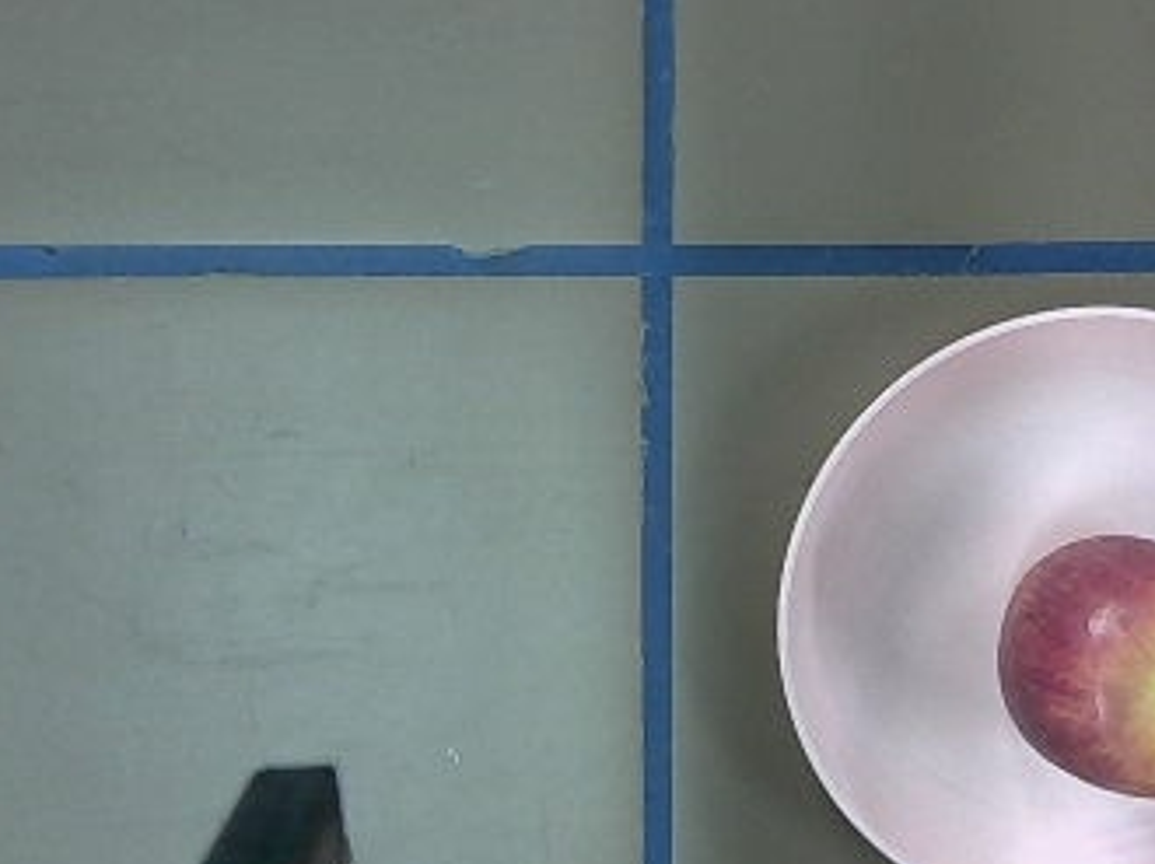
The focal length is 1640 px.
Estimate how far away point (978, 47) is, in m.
0.51
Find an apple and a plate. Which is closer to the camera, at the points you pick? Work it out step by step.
Apple: pixel (1139, 669), depth ≈ 46.5 cm
Plate: pixel (950, 627), depth ≈ 52.9 cm
Depths: 46.5 < 52.9
Closer to the camera: apple
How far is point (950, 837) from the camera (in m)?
0.53
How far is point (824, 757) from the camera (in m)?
0.51
